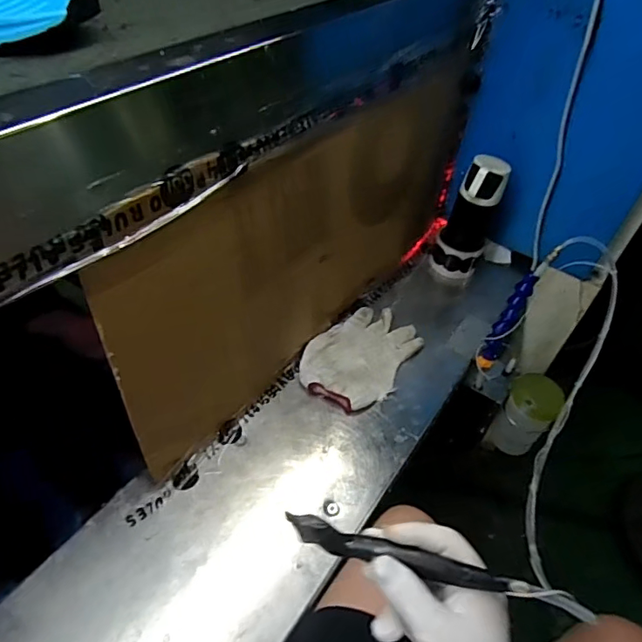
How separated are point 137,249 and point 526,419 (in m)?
0.65

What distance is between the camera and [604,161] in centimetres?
76.3

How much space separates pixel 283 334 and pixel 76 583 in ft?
1.20

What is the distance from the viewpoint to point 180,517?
1.897ft

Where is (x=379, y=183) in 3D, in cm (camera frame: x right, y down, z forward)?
(8.2, -19.4, 70.6)

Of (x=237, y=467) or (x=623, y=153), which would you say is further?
(x=623, y=153)

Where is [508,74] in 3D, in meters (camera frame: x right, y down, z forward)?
(0.283, -0.373, 0.756)

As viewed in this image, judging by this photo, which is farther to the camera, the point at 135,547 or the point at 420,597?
the point at 135,547

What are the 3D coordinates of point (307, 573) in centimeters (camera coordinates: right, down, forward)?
(-1.5, 27.3, 54.0)

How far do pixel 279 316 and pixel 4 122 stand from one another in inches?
16.02

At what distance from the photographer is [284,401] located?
694 millimetres

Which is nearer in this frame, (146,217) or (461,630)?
(461,630)

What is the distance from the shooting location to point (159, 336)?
46.5 cm

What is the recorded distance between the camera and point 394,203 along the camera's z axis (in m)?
0.78

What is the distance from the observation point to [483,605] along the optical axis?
32.9 centimetres

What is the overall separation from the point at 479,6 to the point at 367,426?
606 mm

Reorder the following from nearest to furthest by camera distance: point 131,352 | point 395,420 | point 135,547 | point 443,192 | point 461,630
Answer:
point 461,630
point 131,352
point 135,547
point 395,420
point 443,192

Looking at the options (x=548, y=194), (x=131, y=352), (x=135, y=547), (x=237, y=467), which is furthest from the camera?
(x=548, y=194)

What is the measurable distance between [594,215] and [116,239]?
0.76 m

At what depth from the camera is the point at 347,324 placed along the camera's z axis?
0.77 meters

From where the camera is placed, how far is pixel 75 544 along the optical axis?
55.0 centimetres

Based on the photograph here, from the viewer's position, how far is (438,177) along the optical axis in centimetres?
89.0
